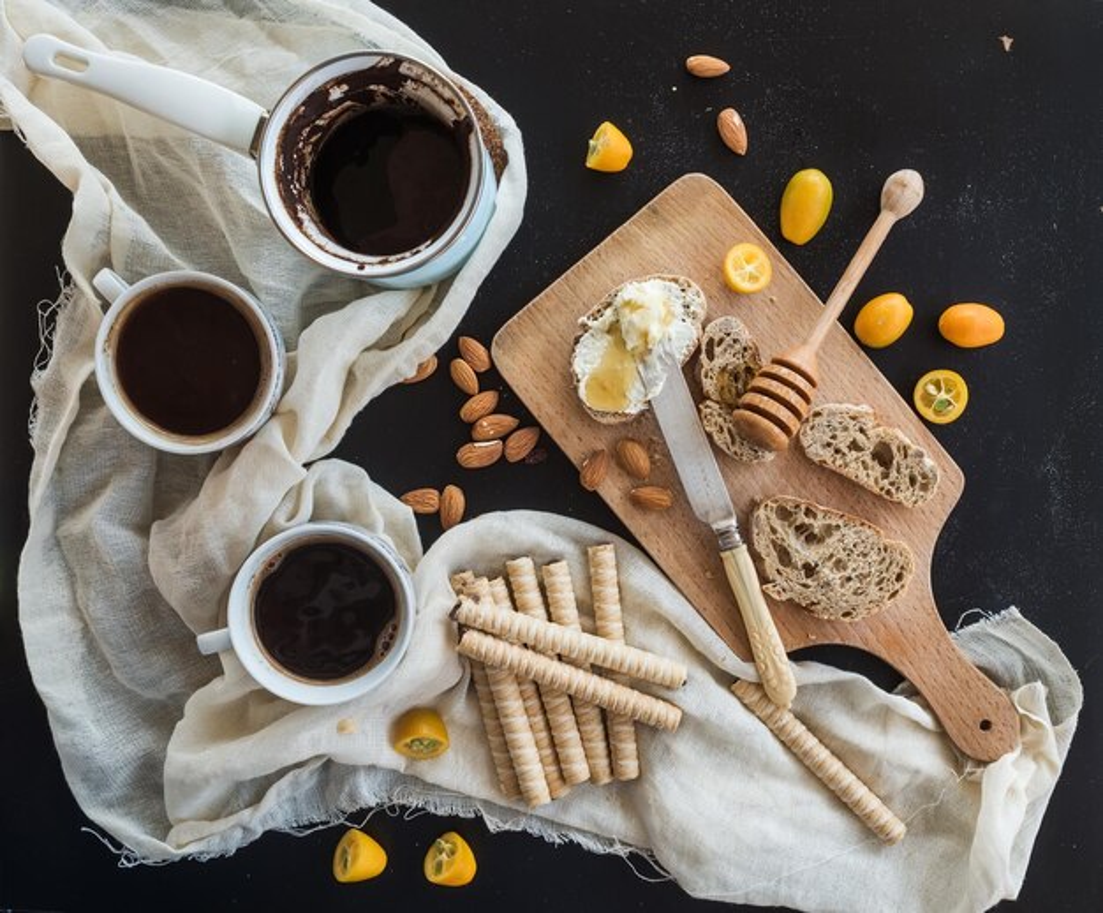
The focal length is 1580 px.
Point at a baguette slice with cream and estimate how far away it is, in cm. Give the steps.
Position in the image: (635, 344)
Edges: (585, 409), (684, 277)
Size in the image = sqrt((684 - 585)^2 + (409 - 277)^2) = 165 px
Real size: about 8.3 cm
Depth = focal length * real size / size in the image = 1580 * 8.3 / 165 = 79.5 cm
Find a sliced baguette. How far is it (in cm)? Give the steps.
Position in the image: (827, 559)
Edges: (751, 527), (903, 591)
Size in the image = sqrt((903 - 751)^2 + (591 - 527)^2) = 165 px
Real size: about 8.4 cm
Depth = focal length * real size / size in the image = 1580 * 8.4 / 165 = 80.4 cm
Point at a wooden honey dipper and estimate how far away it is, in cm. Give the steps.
Position in the image: (799, 363)
Edges: (753, 441), (915, 173)
Size in the image = sqrt((915 - 753)^2 + (441 - 173)^2) = 313 px
Real size: about 15.5 cm
Depth = focal length * real size / size in the image = 1580 * 15.5 / 313 = 78.2 cm
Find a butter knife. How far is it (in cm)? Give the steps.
Position in the image: (723, 524)
Edges: (659, 355), (786, 707)
Size in the image = sqrt((786 - 659)^2 + (707 - 355)^2) = 374 px
Real size: about 19.0 cm
Depth = focal length * real size / size in the image = 1580 * 19.0 / 374 = 80.3 cm
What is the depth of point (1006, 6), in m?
0.826
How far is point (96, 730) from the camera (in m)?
0.806
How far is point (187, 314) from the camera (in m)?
0.761
